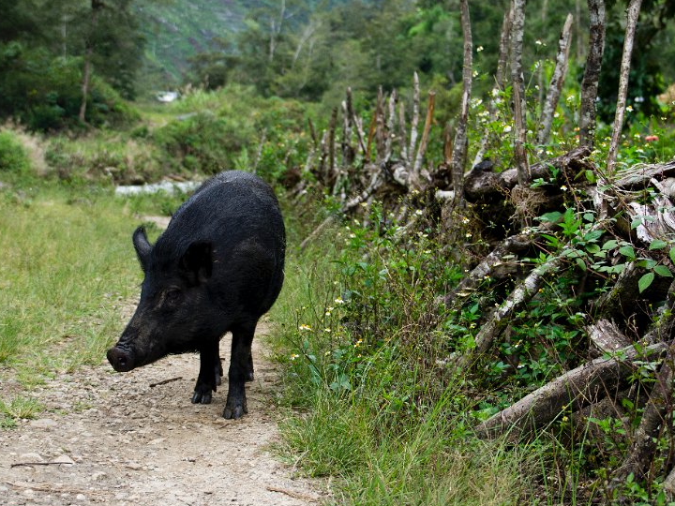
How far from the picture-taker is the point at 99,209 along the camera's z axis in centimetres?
1283

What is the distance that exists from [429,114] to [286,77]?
28414mm

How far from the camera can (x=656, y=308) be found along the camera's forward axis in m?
3.85

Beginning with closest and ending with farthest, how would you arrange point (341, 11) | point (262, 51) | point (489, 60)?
point (489, 60)
point (262, 51)
point (341, 11)

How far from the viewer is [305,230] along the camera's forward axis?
31.4 feet

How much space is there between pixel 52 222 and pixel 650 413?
9.25m

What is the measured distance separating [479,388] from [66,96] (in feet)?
72.2

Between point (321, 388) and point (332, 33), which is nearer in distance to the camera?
point (321, 388)

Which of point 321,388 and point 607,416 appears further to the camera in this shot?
point 321,388

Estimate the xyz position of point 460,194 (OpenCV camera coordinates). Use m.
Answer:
(0.90, -0.43, 5.42)

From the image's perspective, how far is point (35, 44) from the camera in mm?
20134

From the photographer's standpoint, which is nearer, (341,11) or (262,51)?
(262,51)

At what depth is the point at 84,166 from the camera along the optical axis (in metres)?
17.3

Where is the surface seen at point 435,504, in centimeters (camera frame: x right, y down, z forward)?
(43, 110, 325)

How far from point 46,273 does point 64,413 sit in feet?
10.9

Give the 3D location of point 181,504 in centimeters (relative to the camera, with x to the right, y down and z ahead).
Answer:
(-75, 121, 357)

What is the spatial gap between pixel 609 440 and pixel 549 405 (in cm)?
44

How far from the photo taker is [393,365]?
427cm

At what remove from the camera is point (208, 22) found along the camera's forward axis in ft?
226

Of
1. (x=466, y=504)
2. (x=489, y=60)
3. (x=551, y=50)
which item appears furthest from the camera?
(x=551, y=50)

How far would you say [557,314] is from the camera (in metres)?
4.00

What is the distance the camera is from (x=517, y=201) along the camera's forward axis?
467 centimetres

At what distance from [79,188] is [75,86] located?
9.58 m
